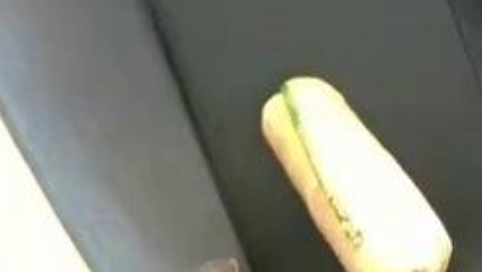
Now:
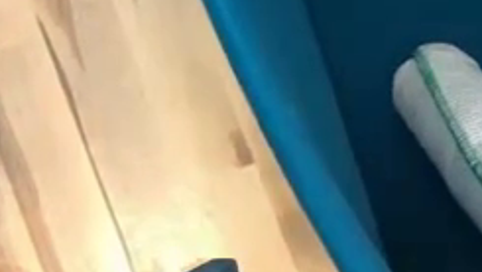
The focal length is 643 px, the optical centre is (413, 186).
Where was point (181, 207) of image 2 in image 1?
[43, 231]
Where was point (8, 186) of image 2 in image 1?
out of view
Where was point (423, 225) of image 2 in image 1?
[292, 250]
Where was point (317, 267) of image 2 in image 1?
out of view
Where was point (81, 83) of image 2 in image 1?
out of view
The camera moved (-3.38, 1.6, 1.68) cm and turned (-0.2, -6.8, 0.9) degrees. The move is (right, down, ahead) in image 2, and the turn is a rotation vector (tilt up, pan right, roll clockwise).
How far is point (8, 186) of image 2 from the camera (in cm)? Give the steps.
In image 1: out of view, so can't triangulate
Depth ~ 36.6 cm
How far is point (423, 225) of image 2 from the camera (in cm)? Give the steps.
In image 1: (292, 250)
Lens distortion: small
Without the rotation = (292, 250) rotated by (0.2, 6.8, -0.9) degrees = (371, 248)
Shift in x = 371 - 423 = -52 px
Pixels from centre = 371 - 413 = -42 px
Depth = (focal length * move right - pixels from centre * move ahead) / shift = (643 * (-3.38) - (-42) * 1.68) / (-52) = (-2173.34 - (-70.56)) / (-52) = -2102.78 / (-52) = 40.4 cm
